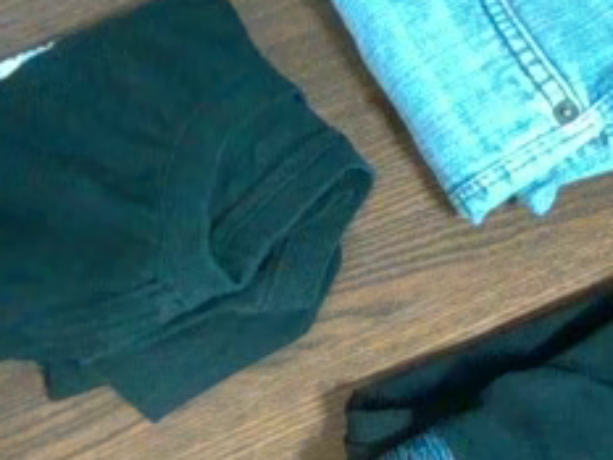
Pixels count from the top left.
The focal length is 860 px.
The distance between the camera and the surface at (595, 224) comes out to 361 mm.
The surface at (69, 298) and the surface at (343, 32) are 167 mm apart.
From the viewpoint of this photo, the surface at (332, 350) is 362 mm away.
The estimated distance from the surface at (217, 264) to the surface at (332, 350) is 63 mm.
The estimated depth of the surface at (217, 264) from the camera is 338 mm.
